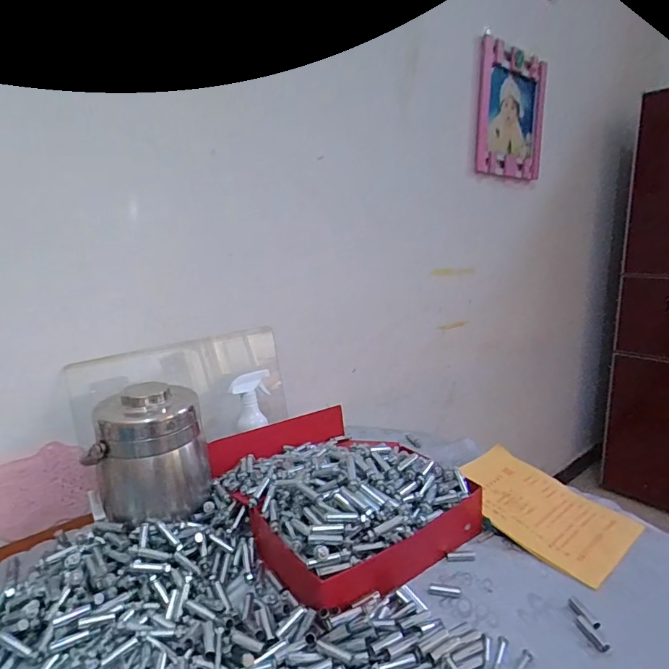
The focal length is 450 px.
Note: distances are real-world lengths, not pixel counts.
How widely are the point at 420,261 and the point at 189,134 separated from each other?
27.72 inches

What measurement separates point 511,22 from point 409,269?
713 mm

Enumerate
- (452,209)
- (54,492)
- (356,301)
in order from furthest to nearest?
(452,209) → (356,301) → (54,492)

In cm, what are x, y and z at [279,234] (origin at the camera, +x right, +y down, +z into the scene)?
(-11.4, -20.7, 92.7)

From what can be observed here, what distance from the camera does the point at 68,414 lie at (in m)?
0.736

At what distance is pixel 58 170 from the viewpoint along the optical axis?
696 mm

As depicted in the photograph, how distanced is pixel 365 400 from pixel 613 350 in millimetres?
1423

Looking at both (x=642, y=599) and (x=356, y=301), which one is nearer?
(x=642, y=599)

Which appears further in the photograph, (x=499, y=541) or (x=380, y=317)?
(x=380, y=317)

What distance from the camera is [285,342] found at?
3.178 ft

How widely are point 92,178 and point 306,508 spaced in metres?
0.614

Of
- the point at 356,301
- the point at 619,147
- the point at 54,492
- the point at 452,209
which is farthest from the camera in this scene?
the point at 619,147

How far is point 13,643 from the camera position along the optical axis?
0.516 metres

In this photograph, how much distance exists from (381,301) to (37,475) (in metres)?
0.843

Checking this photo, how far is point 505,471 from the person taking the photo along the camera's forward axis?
81.2 cm

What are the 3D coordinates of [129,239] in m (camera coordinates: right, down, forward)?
(-0.356, -0.165, 0.780)

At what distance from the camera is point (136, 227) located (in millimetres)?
781

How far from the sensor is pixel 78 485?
762mm

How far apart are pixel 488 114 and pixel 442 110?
200 millimetres

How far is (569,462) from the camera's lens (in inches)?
81.59

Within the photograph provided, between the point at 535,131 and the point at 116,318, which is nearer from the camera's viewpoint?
the point at 116,318

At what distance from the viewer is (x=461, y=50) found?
1127 millimetres

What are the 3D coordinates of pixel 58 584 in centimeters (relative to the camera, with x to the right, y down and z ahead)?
(-34.8, 31.5, 56.5)
